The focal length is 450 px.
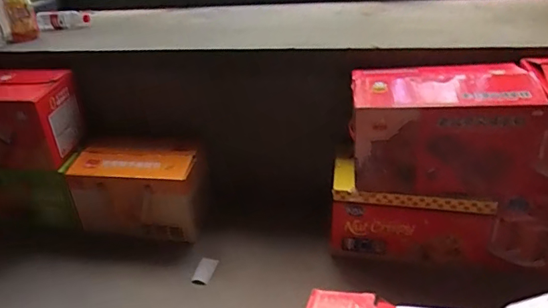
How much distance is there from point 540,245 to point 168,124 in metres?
1.157

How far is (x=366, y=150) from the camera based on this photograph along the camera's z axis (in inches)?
47.07

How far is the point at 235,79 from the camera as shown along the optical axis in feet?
4.846

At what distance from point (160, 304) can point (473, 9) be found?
1.459 metres

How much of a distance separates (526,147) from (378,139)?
33.7 cm

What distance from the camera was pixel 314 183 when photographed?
1500 millimetres

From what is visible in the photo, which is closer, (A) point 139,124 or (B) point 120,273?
(B) point 120,273

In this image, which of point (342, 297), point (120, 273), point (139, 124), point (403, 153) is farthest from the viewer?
point (139, 124)

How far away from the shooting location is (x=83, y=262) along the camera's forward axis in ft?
4.406

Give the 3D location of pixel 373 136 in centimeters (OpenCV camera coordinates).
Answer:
(25.0, -4.6, 117.1)

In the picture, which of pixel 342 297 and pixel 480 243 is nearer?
pixel 342 297

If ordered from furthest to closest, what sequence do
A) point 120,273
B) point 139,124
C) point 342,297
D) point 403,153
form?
point 139,124 > point 120,273 > point 403,153 > point 342,297

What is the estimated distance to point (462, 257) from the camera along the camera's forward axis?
1311 millimetres

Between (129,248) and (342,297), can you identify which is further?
(129,248)

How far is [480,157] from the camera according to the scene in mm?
1146

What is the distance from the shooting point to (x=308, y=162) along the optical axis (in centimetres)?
157.7

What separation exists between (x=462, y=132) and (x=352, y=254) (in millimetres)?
468

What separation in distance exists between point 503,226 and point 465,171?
0.662ft

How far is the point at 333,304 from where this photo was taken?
0.909 metres

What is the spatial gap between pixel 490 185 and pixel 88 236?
117.8cm

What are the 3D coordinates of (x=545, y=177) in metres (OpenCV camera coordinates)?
(0.656, 0.055, 1.155)

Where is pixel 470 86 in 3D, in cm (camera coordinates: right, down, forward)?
(49.1, -17.2, 117.3)

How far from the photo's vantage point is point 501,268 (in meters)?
1.302
